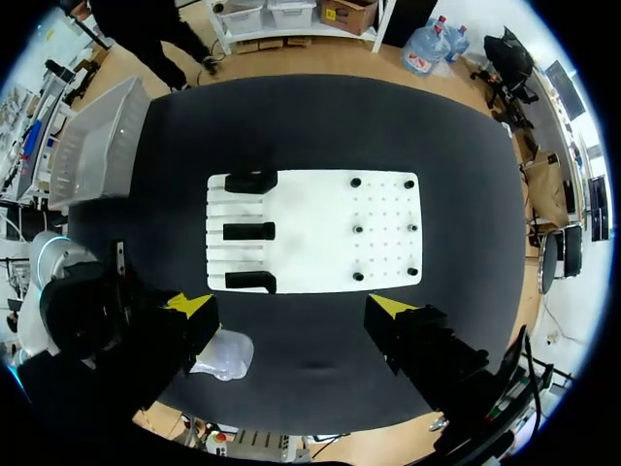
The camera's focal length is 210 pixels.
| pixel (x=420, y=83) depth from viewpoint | 1.066m. |
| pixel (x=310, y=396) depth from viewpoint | 0.249m. |
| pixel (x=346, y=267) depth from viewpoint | 0.251m. |
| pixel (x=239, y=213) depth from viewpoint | 0.258m. |
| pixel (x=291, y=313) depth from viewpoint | 0.257m. |
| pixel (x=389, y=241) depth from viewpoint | 0.252m. |
